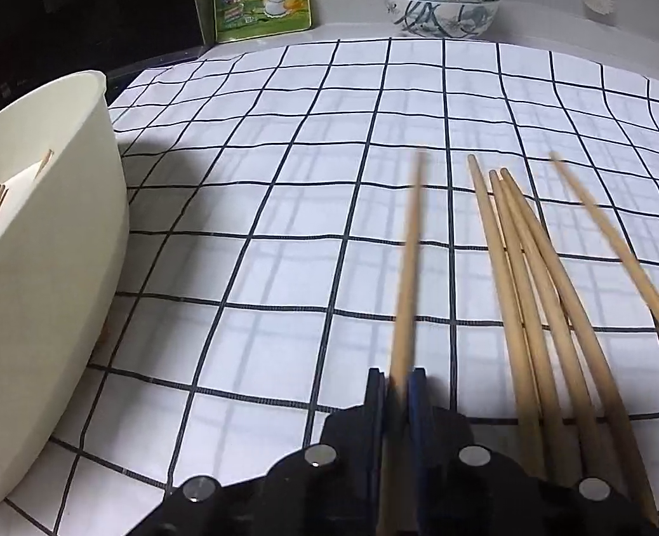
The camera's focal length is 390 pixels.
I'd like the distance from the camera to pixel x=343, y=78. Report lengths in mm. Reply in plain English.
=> The z-distance from the camera to pixel x=343, y=78 is 281 mm.
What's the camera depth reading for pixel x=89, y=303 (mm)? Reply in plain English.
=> Measured from the camera, pixel x=89, y=303 is 135 mm away.
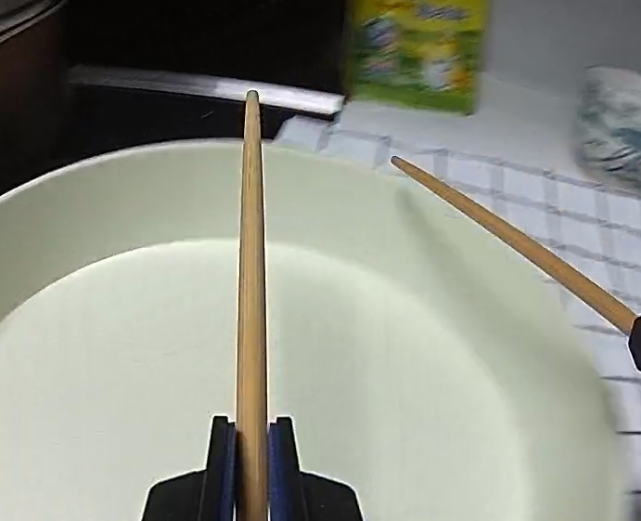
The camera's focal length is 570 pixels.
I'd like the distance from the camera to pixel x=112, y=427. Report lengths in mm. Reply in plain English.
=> The z-distance from the camera to pixel x=112, y=427 is 217 mm.
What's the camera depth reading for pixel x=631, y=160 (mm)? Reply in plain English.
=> Measured from the camera, pixel x=631, y=160 is 433 mm away.
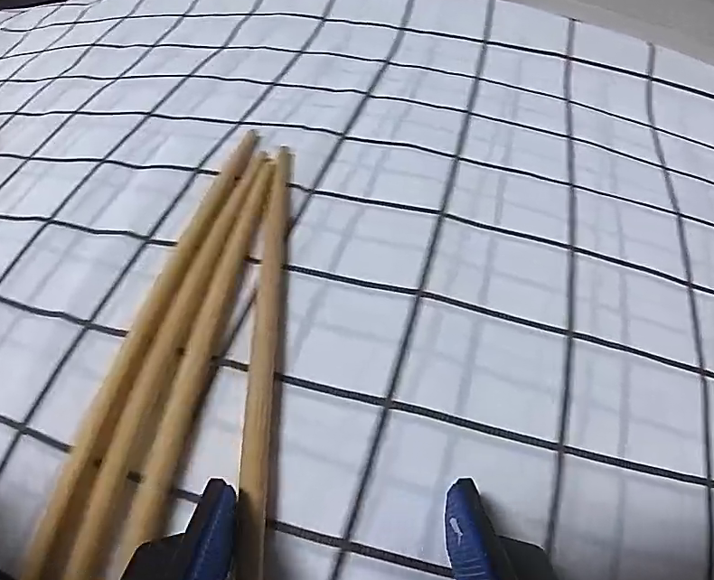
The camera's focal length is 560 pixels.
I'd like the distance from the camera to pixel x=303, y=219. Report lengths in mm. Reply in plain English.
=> The z-distance from the camera to pixel x=303, y=219 is 188 mm.
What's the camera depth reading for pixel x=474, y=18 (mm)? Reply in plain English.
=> Measured from the camera, pixel x=474, y=18 is 288 mm away.
